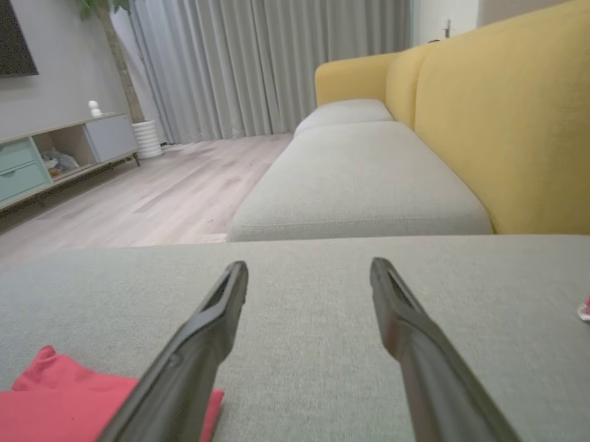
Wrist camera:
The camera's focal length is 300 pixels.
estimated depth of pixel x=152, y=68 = 3.70 metres.
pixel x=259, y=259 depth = 0.43 metres.
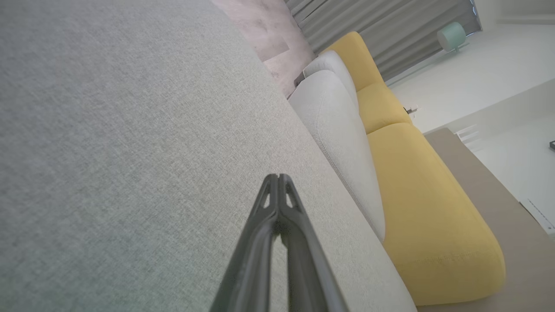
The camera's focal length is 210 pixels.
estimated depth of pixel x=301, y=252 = 0.06 metres.
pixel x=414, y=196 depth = 0.95 metres.
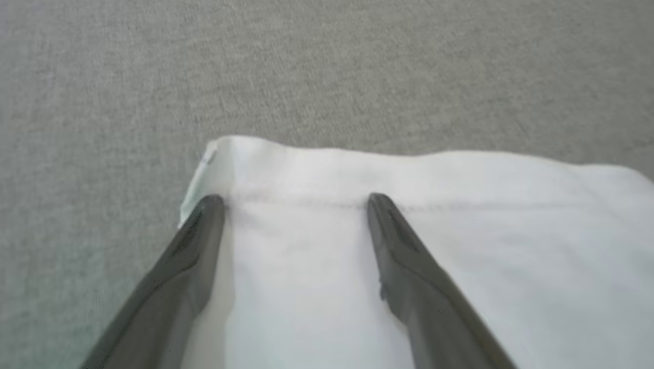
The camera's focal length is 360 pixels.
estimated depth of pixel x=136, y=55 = 0.12 metres.
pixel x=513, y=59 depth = 0.14 metres.
